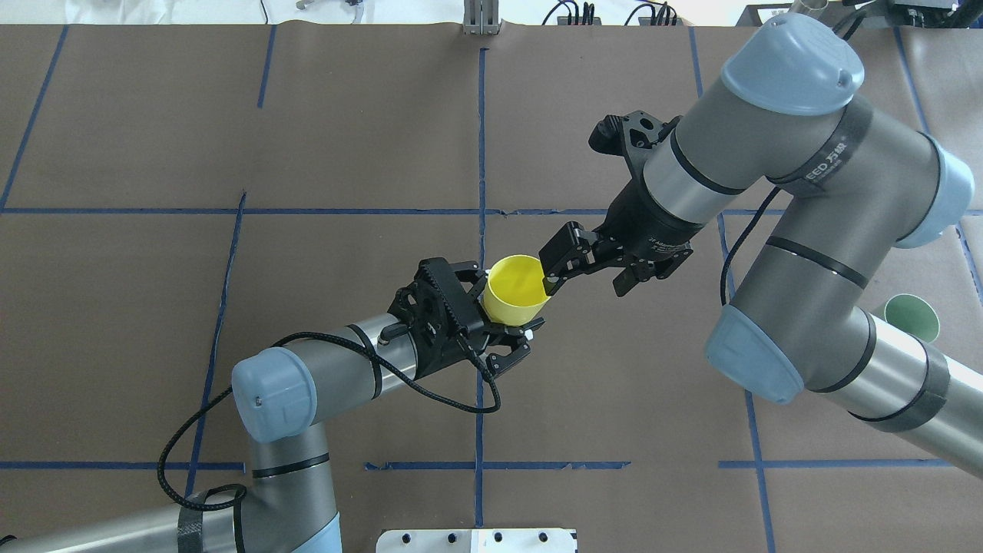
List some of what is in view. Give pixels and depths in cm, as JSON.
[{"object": "aluminium frame post", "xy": [480, 17], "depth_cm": 99.1}]
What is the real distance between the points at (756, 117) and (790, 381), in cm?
19.0
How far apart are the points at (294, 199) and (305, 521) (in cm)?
55.1
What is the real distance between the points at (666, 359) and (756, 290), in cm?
43.6
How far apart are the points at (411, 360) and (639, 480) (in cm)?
42.5
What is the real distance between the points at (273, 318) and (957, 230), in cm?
111.9
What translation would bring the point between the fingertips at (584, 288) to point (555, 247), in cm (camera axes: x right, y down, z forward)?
-4.1, -4.1, -8.3
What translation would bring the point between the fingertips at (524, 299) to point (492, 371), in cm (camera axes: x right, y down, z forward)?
-3.9, 7.2, -8.9
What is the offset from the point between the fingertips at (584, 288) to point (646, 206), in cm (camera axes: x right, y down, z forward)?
2.8, -7.2, -14.8
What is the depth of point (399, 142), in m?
0.942
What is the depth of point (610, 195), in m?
0.907
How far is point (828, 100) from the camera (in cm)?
34.0
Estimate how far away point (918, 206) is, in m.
0.369
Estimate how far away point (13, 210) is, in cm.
89.3
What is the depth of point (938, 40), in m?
1.039
